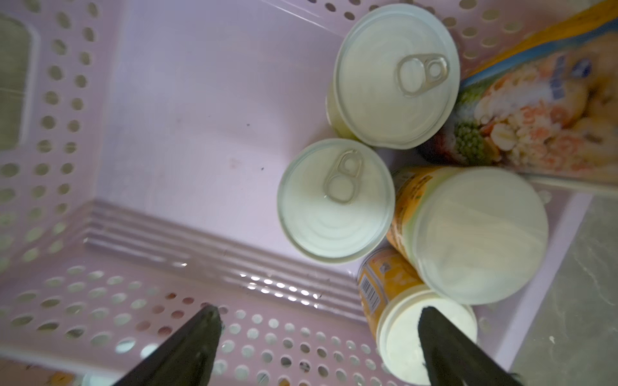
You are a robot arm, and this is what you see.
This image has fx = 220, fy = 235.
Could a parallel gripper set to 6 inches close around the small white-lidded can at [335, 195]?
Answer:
yes
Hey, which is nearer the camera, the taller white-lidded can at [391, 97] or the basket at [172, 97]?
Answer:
The nearer one is the taller white-lidded can.
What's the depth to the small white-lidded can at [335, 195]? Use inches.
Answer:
About 5.4 inches from the camera.
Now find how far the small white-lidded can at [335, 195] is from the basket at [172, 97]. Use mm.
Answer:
It comes to 155 millimetres.
